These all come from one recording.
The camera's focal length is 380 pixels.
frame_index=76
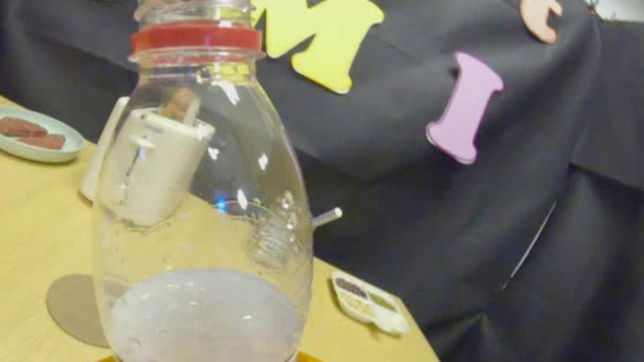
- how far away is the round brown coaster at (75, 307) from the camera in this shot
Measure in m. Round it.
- about 0.25 m
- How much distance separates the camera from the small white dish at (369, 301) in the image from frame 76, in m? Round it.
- about 0.61 m
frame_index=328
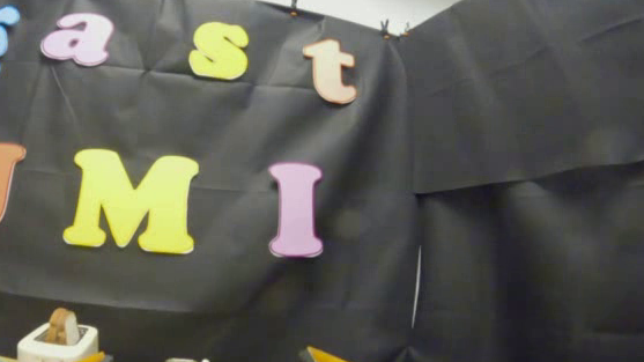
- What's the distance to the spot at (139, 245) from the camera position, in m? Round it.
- about 0.87 m
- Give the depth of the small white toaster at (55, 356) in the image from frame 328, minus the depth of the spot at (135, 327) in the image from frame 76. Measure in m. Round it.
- 0.36 m
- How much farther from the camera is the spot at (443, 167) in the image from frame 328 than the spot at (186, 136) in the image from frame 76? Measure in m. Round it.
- 1.12 m
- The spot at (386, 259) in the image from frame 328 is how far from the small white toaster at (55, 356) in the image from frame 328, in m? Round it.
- about 0.94 m
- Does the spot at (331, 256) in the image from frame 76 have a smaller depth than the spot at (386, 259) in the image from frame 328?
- yes
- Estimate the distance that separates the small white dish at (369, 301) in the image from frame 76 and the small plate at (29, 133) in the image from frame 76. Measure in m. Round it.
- about 0.68 m
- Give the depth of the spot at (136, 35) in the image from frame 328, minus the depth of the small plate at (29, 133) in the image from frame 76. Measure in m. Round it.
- 0.58 m
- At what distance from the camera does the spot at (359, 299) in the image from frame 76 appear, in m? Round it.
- about 0.60 m
